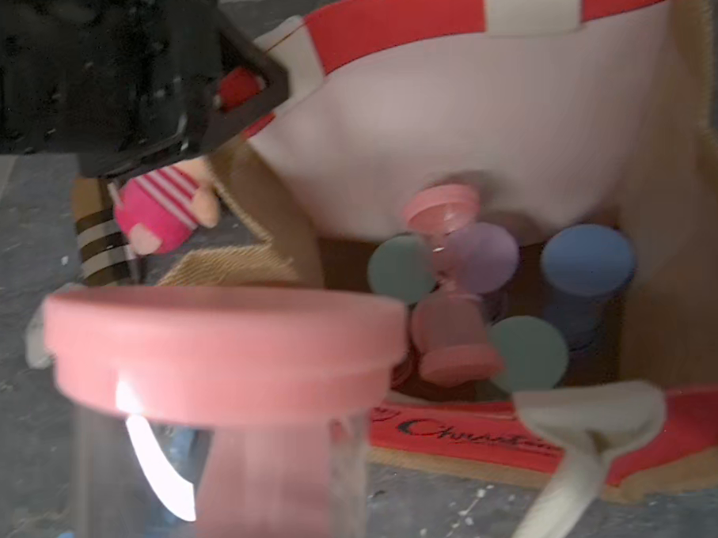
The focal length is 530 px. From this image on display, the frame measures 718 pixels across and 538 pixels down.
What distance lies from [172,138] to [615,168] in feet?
0.84

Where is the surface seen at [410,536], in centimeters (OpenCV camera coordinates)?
(3.5, 18.5, 39.9)

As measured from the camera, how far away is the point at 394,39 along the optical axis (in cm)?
29.2

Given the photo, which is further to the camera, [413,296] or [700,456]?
[413,296]

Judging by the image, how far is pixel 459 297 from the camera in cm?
34.1

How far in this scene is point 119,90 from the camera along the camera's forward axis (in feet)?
0.64

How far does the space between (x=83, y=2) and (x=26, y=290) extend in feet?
1.56

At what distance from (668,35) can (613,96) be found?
3.7 centimetres

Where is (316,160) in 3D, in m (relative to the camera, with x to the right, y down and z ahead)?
(-0.030, -0.064, 0.349)

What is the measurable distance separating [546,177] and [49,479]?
1.599ft

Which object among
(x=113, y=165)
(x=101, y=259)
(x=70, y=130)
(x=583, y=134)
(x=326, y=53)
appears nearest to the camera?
(x=70, y=130)

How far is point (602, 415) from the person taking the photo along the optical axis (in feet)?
0.60

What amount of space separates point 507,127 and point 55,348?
0.30 metres

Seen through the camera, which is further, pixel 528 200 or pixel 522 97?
pixel 528 200

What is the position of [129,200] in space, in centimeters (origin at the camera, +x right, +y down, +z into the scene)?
(-21.7, -6.2, 47.5)

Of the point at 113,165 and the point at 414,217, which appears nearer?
the point at 113,165

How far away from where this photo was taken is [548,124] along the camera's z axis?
33.0 centimetres

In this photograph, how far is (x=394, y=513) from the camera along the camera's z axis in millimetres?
406

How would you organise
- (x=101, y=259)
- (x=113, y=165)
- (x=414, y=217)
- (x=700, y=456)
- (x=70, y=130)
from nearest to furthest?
(x=70, y=130) → (x=113, y=165) → (x=700, y=456) → (x=414, y=217) → (x=101, y=259)

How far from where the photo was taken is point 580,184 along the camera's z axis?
365 millimetres

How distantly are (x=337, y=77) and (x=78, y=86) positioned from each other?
0.16 metres

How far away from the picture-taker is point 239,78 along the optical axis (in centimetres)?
25.8

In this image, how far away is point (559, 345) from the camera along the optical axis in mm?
330
